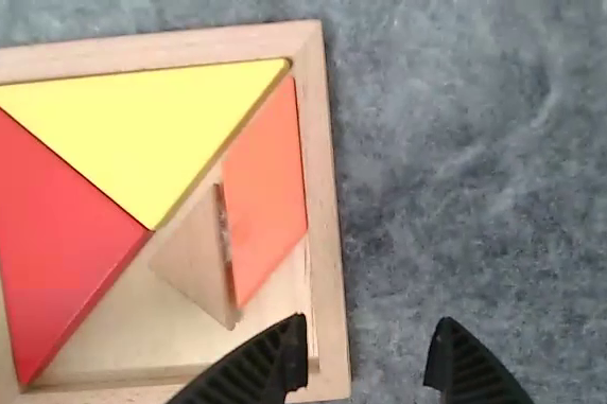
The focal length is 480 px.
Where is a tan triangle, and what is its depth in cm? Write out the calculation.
Location: (197, 271)
Edges: (150, 265), (231, 254)
Size in pixels = √((231 − 150)² + (265 − 254)²) = 82 px
True size ≈ 2.8 cm
Distance from the camera = focal length × true size ÷ size in pixels = 480 × 2.8 ÷ 82 = 16.4 cm
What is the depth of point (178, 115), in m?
0.158
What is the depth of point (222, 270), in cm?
16.6
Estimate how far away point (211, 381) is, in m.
0.100
